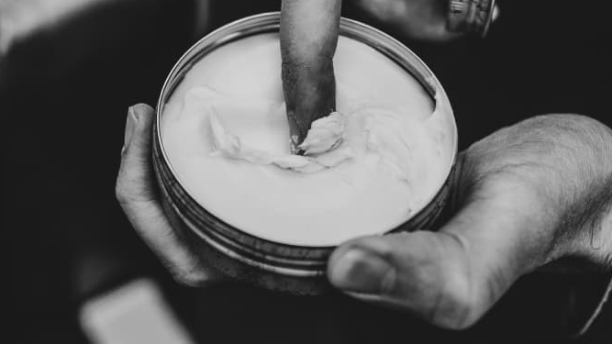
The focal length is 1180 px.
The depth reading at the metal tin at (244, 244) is 14.0 in.
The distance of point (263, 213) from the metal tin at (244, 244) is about 0.8 in.
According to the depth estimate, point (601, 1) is 20.5 in from the camera.
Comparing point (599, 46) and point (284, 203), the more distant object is point (599, 46).
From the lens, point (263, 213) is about 14.8 in away.
